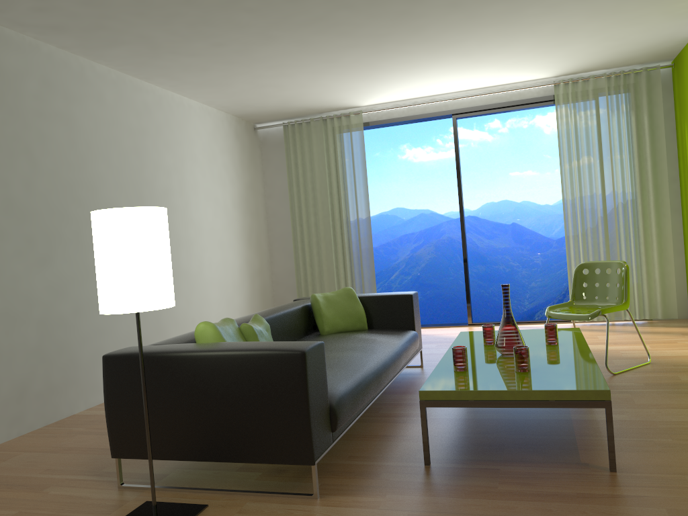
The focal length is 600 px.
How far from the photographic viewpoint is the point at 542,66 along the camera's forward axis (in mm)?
5841

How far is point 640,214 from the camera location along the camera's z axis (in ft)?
20.1

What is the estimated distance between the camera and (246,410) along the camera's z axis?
2.51 meters

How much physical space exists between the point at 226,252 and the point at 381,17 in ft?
10.5

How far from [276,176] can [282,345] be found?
5.14m

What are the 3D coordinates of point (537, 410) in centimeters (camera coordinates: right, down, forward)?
(111, 88, 342)

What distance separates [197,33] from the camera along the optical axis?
14.0 feet

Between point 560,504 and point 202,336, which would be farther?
point 202,336

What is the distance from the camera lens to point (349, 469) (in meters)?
2.76

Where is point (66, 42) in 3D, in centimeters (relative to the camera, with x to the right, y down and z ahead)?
(-198, -153, 424)

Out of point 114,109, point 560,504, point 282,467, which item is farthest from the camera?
point 114,109

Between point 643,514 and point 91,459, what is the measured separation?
266cm

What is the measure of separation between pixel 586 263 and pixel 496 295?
26.9 feet

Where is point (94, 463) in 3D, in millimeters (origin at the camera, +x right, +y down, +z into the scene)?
(-1310, 1081, 3128)

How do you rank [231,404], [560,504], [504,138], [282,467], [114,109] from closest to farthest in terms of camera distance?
[560,504] → [231,404] → [282,467] → [114,109] → [504,138]

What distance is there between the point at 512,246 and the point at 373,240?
2.95 metres

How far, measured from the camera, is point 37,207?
4.04 m

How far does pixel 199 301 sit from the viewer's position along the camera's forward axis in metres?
5.90

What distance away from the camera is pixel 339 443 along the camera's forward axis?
10.3 feet

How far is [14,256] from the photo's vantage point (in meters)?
3.83

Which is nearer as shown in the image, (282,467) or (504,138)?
(282,467)

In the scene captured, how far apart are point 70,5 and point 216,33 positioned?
998 millimetres

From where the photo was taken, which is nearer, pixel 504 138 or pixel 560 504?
pixel 560 504
